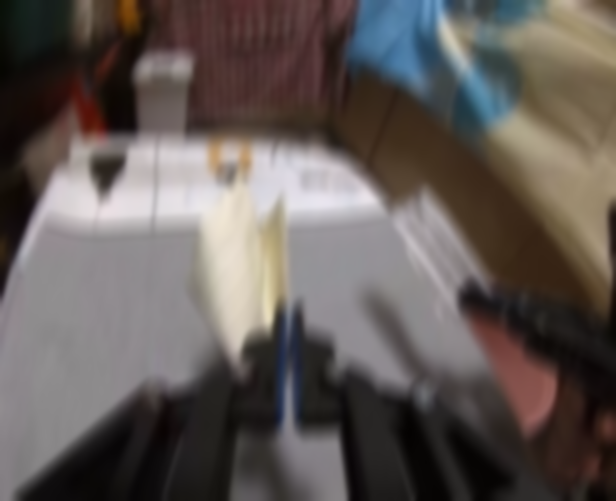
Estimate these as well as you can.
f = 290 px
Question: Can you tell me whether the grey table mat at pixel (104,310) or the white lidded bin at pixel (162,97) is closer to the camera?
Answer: the grey table mat

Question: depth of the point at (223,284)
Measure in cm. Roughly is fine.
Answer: 12 centimetres

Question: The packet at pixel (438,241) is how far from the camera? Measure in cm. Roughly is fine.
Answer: 20 centimetres

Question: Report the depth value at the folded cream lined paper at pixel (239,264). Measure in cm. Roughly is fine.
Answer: 13 centimetres

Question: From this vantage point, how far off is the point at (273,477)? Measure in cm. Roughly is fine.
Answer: 14 centimetres

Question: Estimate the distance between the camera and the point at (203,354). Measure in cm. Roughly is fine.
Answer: 19 centimetres

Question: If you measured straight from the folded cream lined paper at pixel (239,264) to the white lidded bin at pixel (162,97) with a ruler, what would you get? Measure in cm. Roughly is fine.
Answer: 82 centimetres

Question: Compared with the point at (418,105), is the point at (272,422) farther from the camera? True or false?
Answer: false

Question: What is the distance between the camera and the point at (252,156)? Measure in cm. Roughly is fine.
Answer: 36 centimetres

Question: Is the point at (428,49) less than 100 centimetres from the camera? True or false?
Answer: true

